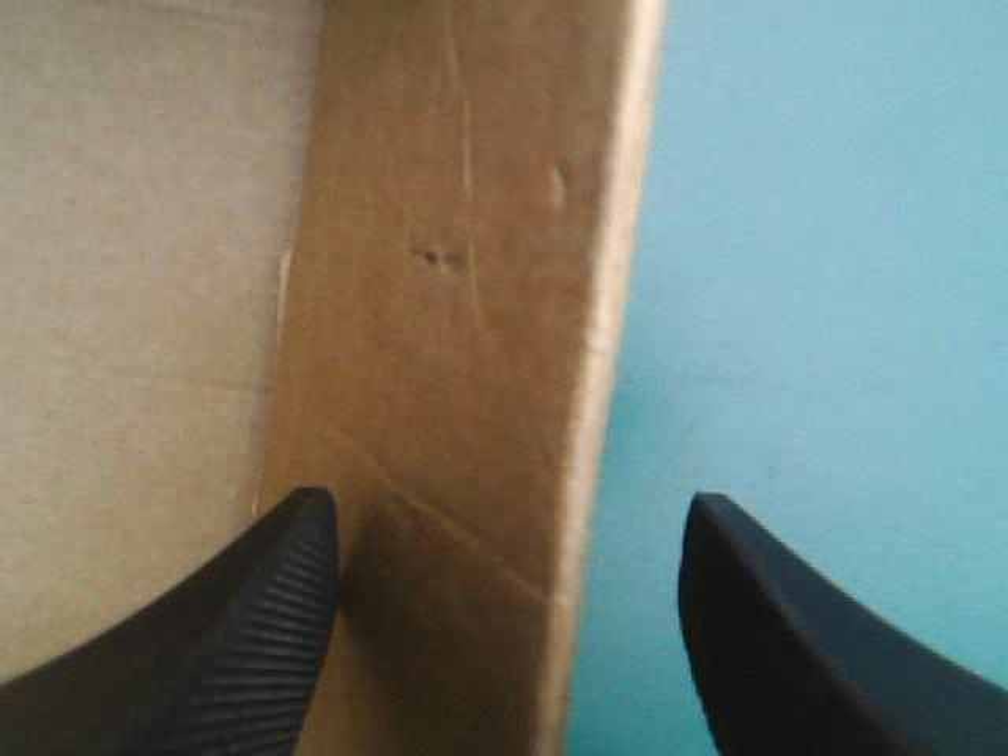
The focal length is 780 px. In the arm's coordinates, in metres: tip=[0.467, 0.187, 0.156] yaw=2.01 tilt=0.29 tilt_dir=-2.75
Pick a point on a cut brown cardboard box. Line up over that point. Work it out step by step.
Cut brown cardboard box: at (438, 389)
Spot straight below the gripper: (510, 545)
Offset right in the picture ≈ -0.011 m
Offset up in the picture ≈ 0.026 m
Picture right, in the arm's axes = (cos(yaw), sin(yaw)) = (cos(2.01), sin(2.01)) = (-0.425, 0.905)
Picture up, in the arm's axes = (-sin(yaw), cos(yaw)) = (-0.905, -0.425)
Move = offset right * picture right + offset up * picture up = -0.011 * (-0.425, 0.905) + 0.026 * (-0.905, -0.425) = (-0.019, -0.021) m
Goal = tip + move = (0.467, 0.187) + (-0.019, -0.021) = (0.448, 0.166) m
Distance to move = sqrt((-0.019)^2 + (-0.021)^2) = 0.028 m
Already lined up (within 0.02 m)? 0.028 >= 0.02, so no
